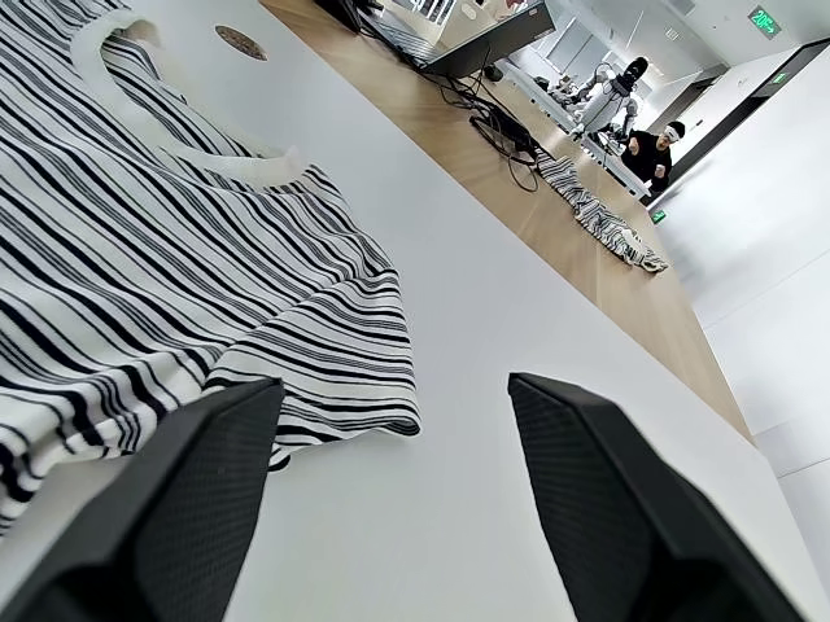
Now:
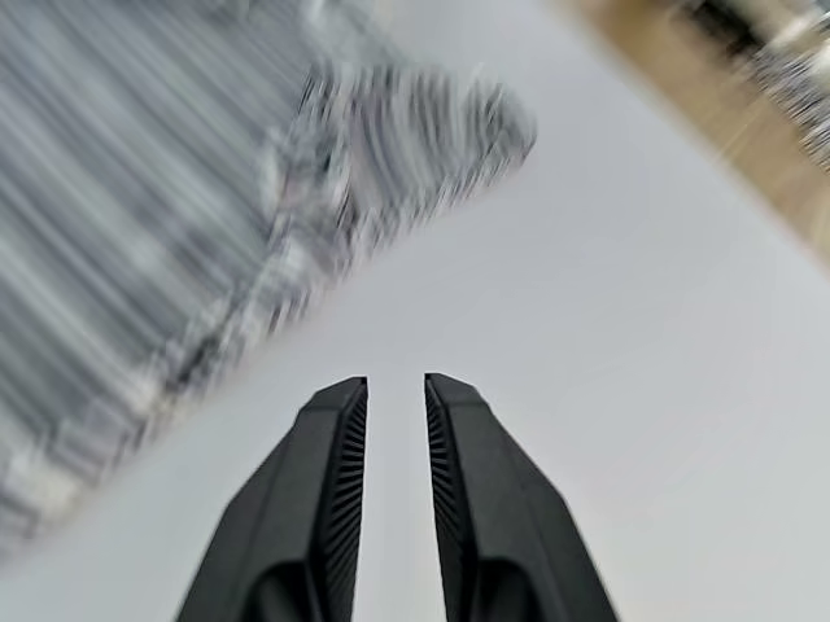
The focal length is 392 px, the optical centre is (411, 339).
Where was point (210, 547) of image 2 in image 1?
on the gripper
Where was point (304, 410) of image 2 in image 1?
on the gripper
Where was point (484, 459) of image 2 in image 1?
on the gripper
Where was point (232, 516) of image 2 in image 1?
on the gripper
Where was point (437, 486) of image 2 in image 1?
on the gripper
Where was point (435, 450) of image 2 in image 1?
on the gripper
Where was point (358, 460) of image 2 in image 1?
on the gripper
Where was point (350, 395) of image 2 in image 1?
on the gripper
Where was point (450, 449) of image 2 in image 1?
on the gripper
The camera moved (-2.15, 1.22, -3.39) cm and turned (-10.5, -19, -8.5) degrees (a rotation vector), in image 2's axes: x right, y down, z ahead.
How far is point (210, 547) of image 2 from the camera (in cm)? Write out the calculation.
In image 1: it moves with the camera, so can't triangulate
Depth by eye ≈ 5.9 cm
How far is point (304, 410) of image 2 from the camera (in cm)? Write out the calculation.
In image 1: it moves with the camera, so can't triangulate
Depth by eye ≈ 8.1 cm
